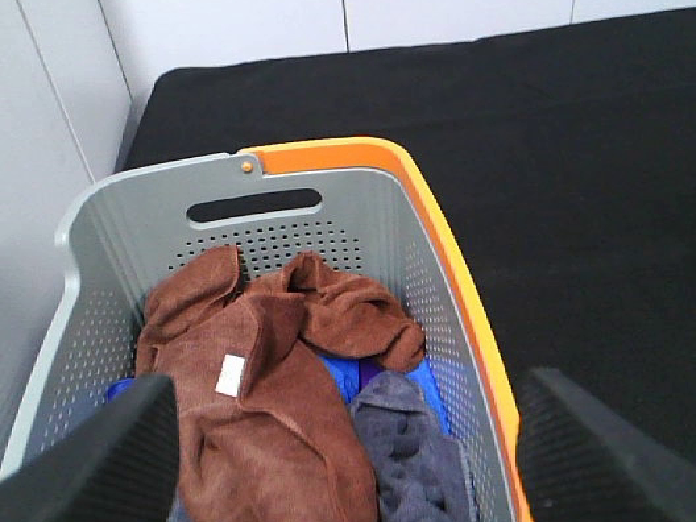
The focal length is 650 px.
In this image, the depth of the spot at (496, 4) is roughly 113 cm.
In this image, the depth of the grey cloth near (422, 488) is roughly 39 cm.
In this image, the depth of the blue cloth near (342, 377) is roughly 51 cm.
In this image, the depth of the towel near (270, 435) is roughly 42 cm.
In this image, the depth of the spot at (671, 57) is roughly 101 cm.
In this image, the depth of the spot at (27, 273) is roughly 66 cm.
